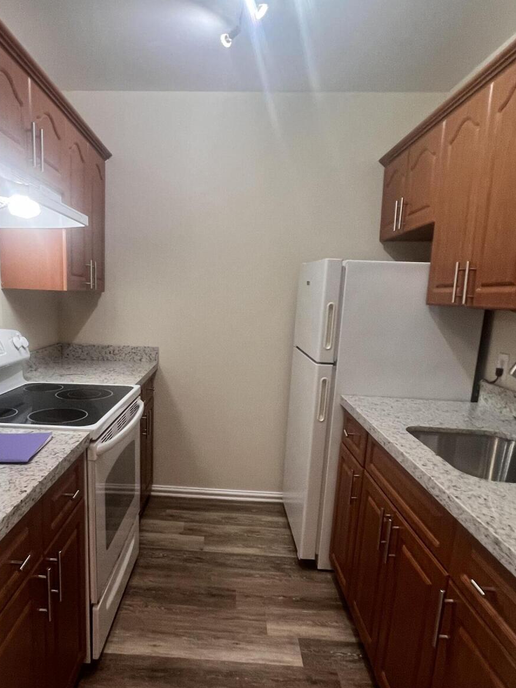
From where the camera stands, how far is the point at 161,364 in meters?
2.93

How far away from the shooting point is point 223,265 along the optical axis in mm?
2894

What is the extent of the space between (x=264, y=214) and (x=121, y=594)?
7.55ft

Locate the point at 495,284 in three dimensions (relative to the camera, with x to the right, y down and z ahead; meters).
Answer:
(0.82, -0.20, 1.73)

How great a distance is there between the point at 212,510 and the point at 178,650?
1206 mm

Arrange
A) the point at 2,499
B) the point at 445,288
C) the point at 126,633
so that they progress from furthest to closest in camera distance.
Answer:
the point at 445,288
the point at 126,633
the point at 2,499

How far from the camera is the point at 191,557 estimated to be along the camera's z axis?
90.7 inches

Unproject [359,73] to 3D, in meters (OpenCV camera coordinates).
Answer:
(0.51, -1.43, 2.59)

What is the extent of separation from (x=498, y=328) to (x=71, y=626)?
7.29 feet

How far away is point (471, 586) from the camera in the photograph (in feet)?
3.55

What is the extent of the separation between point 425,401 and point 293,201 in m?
1.45

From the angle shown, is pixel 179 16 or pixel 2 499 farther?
pixel 179 16

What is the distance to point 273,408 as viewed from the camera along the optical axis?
3004 mm

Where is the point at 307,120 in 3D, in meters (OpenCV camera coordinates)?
(0.26, -1.33, 2.84)

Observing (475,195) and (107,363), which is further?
(107,363)

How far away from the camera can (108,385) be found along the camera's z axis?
211 cm

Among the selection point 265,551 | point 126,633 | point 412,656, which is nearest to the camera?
point 412,656

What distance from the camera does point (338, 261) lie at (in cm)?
220

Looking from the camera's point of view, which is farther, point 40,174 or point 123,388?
point 123,388

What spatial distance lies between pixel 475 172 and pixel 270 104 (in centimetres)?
145

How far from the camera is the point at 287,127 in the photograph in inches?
112

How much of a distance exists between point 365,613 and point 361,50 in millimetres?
2552

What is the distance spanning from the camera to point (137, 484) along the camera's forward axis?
214cm
